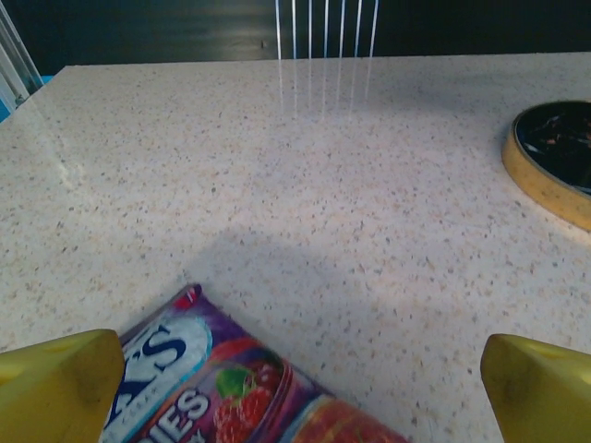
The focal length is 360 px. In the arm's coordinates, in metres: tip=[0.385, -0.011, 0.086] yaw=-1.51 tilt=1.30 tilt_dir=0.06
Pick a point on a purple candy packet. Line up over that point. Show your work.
Purple candy packet: at (212, 389)
Where the gripper would land: (301, 417)
Offset right in the image ≈ -0.033 m
Offset up in the image ≈ 0.009 m
Image right, in the arm's axes = (cos(yaw), sin(yaw)) = (cos(-1.51), sin(-1.51)) = (0.061, -0.998)
Image up, in the arm's axes = (-sin(yaw), cos(yaw)) = (0.998, 0.061)
Move = offset right * image right + offset up * image up = -0.033 * (0.061, -0.998) + 0.009 * (0.998, 0.061) = (0.007, 0.033) m
Target = tip + move = (0.385, -0.011) + (0.007, 0.033) = (0.392, 0.022) m
Distance to move = sqrt(0.007^2 + 0.033^2) = 0.034 m
Already lined up (within 0.02 m)? 0.034 >= 0.02, so no
